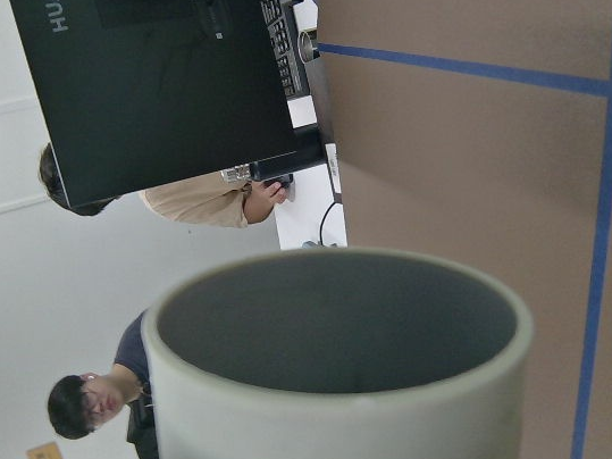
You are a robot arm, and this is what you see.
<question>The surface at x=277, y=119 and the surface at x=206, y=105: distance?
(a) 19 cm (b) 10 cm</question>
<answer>(b) 10 cm</answer>
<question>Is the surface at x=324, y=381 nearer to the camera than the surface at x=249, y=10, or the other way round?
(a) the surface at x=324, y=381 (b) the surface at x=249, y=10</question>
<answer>(a) the surface at x=324, y=381</answer>
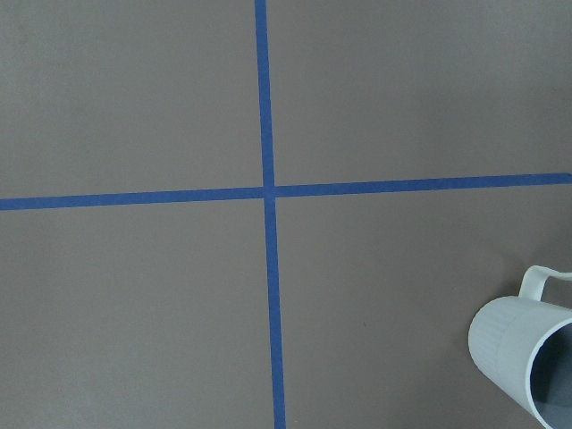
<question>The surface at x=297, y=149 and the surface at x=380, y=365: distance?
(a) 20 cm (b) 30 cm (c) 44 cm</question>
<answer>(a) 20 cm</answer>
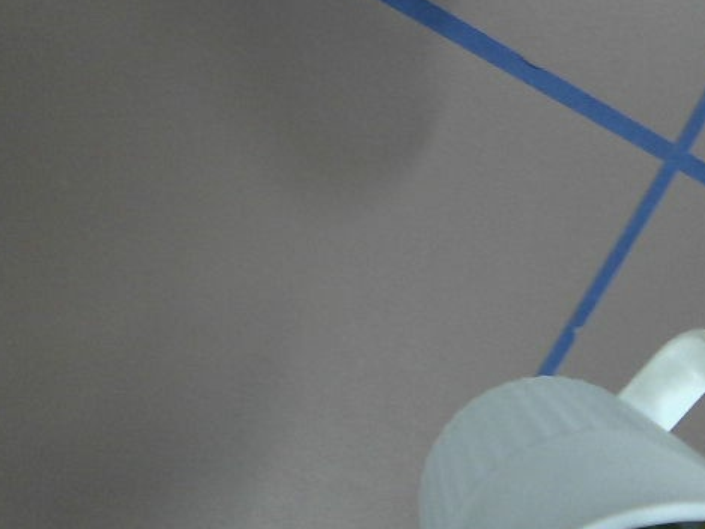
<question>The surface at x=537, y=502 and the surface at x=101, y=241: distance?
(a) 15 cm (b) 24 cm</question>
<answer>(b) 24 cm</answer>
